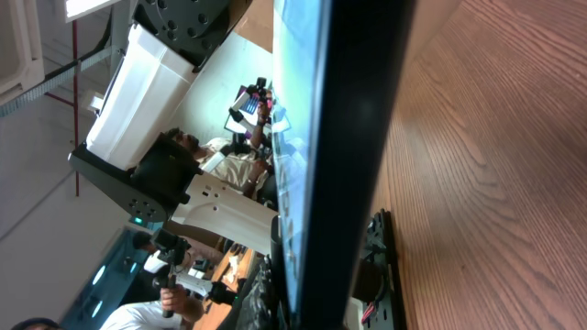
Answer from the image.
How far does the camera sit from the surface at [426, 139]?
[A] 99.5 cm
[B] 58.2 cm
[B]
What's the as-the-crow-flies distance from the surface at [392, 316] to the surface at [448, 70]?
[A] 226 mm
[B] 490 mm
[B]
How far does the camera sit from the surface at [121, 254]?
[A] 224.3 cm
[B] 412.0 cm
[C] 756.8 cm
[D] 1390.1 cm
[B]
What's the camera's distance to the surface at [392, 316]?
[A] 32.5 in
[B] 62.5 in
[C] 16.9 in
[C]
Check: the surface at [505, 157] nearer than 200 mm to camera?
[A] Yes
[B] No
[B]
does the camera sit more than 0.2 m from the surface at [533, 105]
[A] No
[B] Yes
[B]
